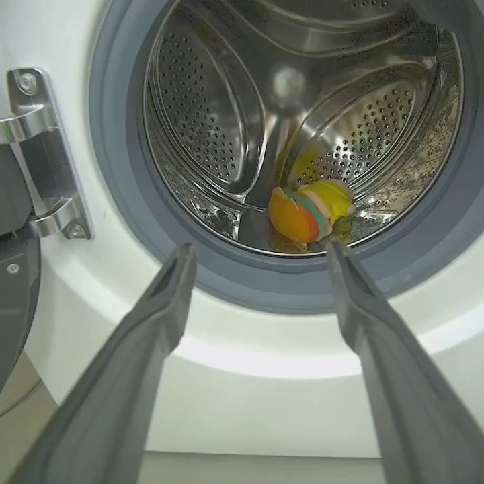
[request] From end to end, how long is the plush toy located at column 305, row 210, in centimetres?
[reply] I'd say 15.9 cm.
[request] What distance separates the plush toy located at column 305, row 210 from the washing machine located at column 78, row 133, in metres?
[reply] About 0.399 m apart.
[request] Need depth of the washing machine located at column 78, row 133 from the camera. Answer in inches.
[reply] 10.1 in.
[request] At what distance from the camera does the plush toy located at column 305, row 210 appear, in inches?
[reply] 23.2 in.
